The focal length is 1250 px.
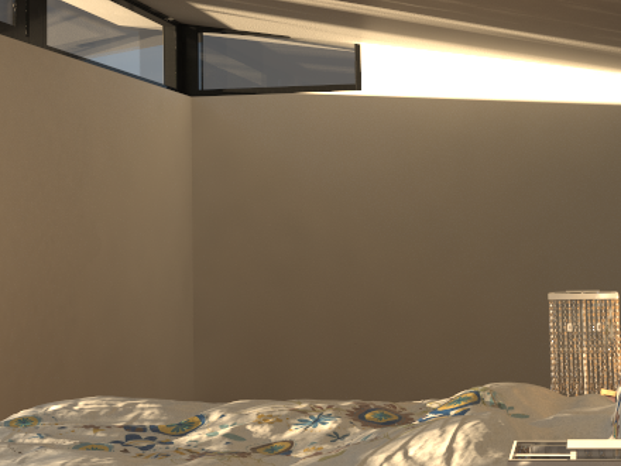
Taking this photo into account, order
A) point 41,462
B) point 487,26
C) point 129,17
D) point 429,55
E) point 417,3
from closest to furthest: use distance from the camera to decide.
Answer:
point 41,462
point 417,3
point 487,26
point 129,17
point 429,55

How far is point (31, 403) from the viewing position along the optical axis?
5817 mm

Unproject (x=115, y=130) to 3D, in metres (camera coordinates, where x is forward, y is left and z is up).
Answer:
(6.82, 1.05, 0.56)

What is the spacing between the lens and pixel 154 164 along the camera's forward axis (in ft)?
24.4

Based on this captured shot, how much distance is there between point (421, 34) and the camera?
23.4 ft

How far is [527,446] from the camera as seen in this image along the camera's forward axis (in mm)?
1438

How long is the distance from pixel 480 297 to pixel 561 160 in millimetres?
987

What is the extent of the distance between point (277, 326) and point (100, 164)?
6.28 feet

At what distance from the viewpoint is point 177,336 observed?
7.83 m

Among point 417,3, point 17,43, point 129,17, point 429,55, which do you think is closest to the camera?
point 17,43

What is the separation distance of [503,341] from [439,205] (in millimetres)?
924

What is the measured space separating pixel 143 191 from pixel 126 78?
0.67 m

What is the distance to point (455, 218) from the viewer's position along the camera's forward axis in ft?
25.5

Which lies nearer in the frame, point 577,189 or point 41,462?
point 41,462

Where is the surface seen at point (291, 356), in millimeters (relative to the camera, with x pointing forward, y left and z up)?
(8009, 115, -773)

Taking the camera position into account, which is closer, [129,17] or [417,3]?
[417,3]

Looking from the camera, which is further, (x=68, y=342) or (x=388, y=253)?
(x=388, y=253)

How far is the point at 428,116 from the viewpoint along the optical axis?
7814 millimetres

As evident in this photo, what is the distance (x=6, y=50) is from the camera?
5.56m

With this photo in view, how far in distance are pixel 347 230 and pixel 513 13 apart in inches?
93.8

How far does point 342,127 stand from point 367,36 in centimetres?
68

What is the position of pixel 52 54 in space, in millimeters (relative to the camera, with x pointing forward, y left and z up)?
(6036, 1228, 858)

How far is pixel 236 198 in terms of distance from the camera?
808 cm
